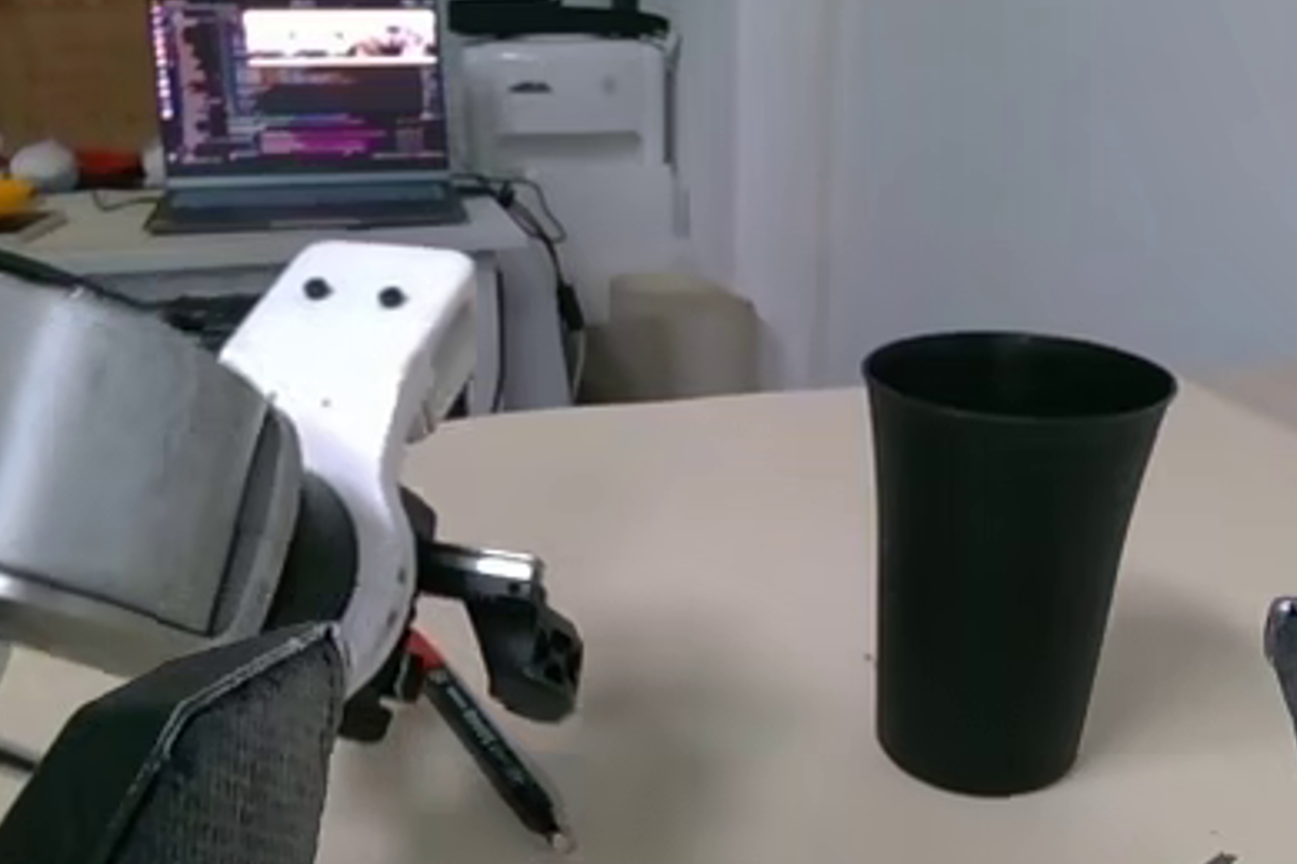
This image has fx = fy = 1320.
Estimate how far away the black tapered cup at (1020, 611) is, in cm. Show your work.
Actual size ≈ 12.9 cm
Edges: (1020, 335), (1020, 792)
Size in pixels = 792 − 335 = 457 px
Distance from the camera = focal length × actual size / size in pixels = 1320 × 12.9 / 457 = 37.3 cm
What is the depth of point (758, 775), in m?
0.375
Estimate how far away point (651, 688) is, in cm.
41.8
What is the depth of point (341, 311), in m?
0.290
